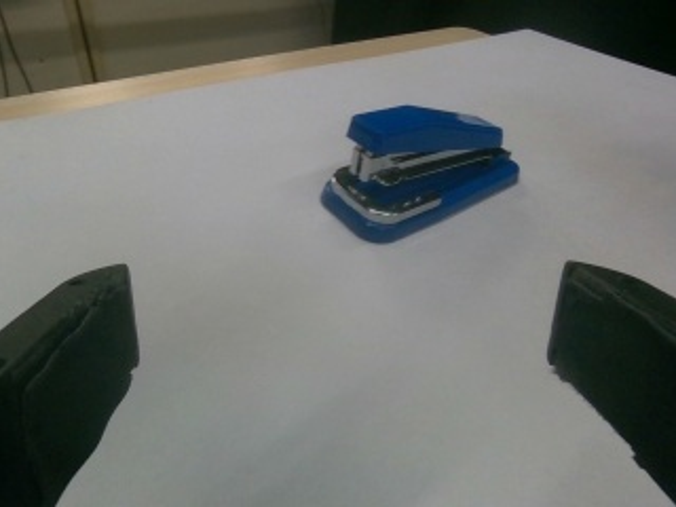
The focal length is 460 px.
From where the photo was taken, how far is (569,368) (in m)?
0.093

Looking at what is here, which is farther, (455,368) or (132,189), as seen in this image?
(132,189)

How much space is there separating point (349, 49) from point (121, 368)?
1.819ft

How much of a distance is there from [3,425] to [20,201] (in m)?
0.240

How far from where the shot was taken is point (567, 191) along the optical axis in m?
0.319

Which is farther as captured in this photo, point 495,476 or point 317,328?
point 317,328

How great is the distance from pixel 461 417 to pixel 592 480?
47 millimetres

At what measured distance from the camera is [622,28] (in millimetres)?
807

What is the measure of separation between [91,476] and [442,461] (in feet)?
0.397

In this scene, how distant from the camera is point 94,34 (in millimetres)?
1252

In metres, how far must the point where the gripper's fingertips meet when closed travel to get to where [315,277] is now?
0.115

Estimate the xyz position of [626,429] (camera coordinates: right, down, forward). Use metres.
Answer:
(0.048, 0.029, 0.081)

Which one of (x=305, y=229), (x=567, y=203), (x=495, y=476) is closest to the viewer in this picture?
(x=495, y=476)

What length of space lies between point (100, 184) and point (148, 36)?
1.332 metres

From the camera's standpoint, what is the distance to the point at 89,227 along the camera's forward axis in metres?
0.236

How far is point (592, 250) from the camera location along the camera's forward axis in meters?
0.272

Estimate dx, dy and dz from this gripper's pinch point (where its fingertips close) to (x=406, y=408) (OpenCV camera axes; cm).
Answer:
(2.7, 5.3, 6.7)

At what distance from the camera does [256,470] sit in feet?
0.510

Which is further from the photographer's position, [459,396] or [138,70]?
[138,70]

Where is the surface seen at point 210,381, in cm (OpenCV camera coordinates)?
(-5.1, 5.1, 17.8)

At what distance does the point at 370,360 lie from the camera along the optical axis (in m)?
0.196

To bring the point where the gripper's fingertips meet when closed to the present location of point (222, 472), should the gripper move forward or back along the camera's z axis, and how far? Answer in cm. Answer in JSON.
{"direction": "forward", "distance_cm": 3.9}

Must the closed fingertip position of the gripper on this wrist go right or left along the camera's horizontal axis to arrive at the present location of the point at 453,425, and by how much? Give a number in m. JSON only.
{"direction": "right", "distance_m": 0.044}

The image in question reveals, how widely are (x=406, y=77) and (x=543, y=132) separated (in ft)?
0.449

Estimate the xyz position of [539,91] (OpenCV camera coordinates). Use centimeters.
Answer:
(18.8, -15.2, 44.9)

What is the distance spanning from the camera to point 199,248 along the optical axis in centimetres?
23.4

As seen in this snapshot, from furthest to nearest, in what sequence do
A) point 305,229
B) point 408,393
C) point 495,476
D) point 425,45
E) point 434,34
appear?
point 434,34 → point 425,45 → point 305,229 → point 408,393 → point 495,476
